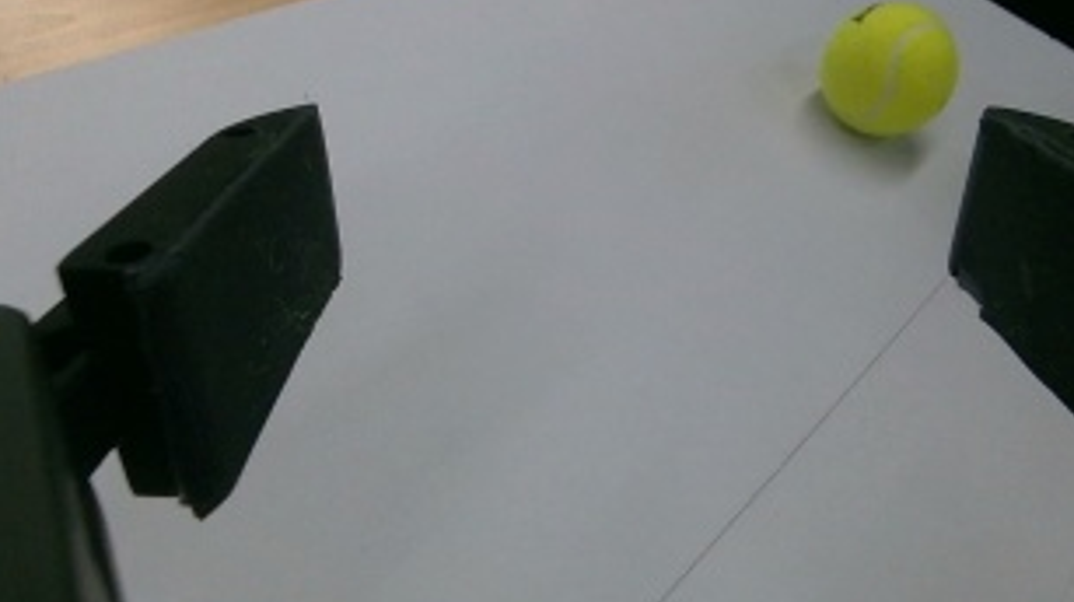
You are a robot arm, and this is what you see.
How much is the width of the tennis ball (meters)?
0.065

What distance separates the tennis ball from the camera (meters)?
0.356

